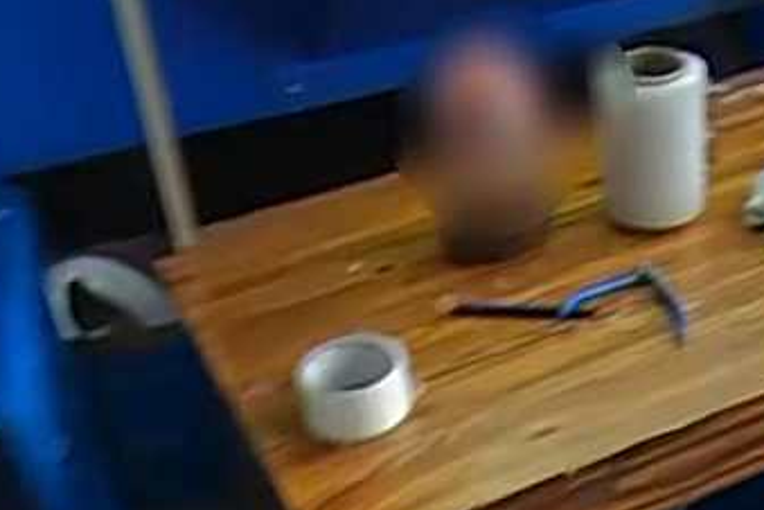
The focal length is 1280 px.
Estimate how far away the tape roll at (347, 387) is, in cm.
109.0
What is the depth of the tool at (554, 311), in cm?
121.7
